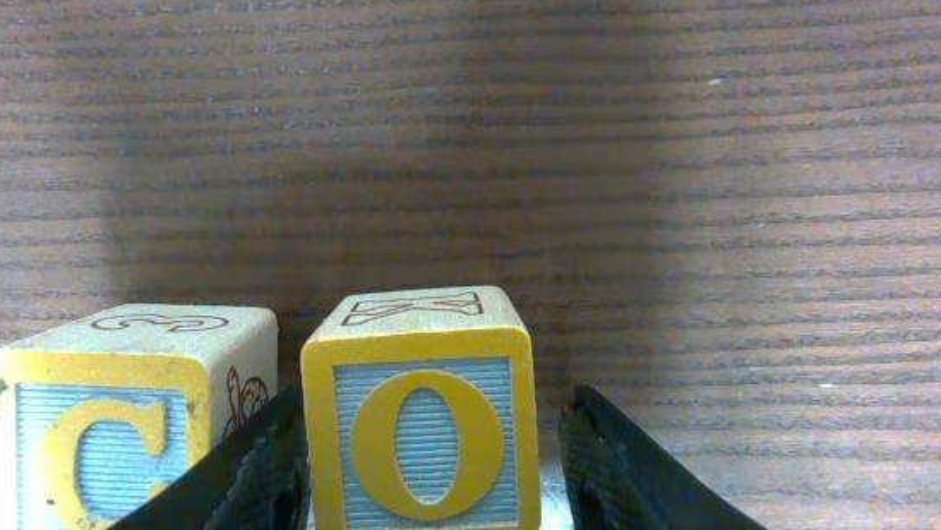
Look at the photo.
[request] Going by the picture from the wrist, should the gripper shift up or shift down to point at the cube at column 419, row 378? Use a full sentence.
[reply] To point right at the cube at column 419, row 378, the image-frame shift for the gripper is up.
